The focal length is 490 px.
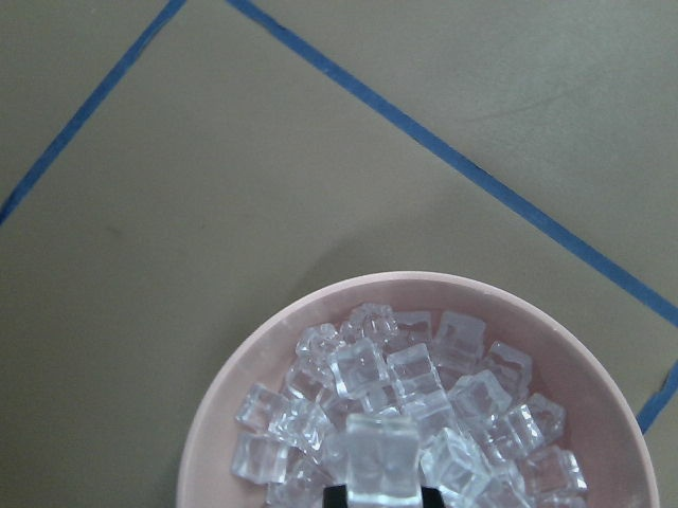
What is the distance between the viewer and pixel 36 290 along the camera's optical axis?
12.89 inches

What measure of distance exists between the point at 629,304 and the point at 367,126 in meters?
0.199

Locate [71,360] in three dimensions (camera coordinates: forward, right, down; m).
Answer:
(0.321, -0.177, 0.071)

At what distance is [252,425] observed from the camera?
258 millimetres

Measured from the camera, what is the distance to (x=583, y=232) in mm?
308

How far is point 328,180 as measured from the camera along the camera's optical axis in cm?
32.2

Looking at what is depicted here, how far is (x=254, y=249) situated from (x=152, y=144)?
101 mm

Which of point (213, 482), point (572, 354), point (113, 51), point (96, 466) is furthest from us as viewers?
point (113, 51)

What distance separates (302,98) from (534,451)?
251 mm

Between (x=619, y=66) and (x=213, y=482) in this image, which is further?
(x=619, y=66)

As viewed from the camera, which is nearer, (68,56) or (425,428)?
(425,428)

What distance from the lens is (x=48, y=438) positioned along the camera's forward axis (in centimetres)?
31.8

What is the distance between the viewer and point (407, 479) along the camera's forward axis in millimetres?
159

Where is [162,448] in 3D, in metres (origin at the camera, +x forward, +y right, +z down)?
(0.312, -0.113, 0.125)

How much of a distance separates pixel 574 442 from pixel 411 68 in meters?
0.243

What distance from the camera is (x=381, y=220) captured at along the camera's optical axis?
0.317 meters

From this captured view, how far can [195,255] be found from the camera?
32.3 centimetres

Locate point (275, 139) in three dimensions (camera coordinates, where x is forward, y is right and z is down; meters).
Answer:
(0.327, -0.043, -0.076)

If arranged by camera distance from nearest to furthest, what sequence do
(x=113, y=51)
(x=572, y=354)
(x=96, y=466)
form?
(x=572, y=354) → (x=96, y=466) → (x=113, y=51)

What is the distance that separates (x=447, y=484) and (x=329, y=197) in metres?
0.180

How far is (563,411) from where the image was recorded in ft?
0.816

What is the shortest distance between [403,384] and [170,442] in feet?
0.534
